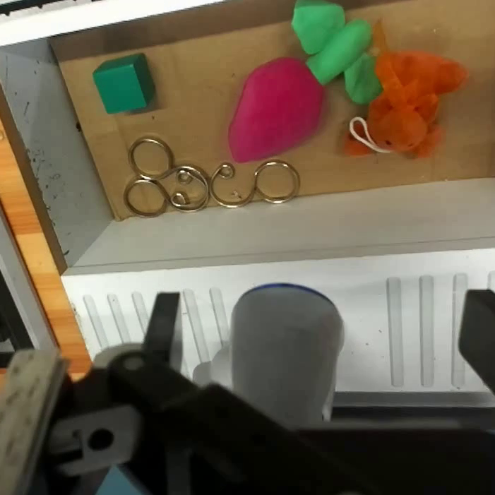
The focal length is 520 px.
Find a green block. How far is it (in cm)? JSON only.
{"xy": [124, 83], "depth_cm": 35.8}
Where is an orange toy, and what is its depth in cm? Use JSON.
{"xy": [408, 98], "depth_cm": 32.0}
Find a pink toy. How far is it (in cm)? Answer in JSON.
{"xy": [277, 109], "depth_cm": 33.6}
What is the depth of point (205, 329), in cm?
36.6
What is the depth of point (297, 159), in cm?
39.8
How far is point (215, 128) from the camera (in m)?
0.397
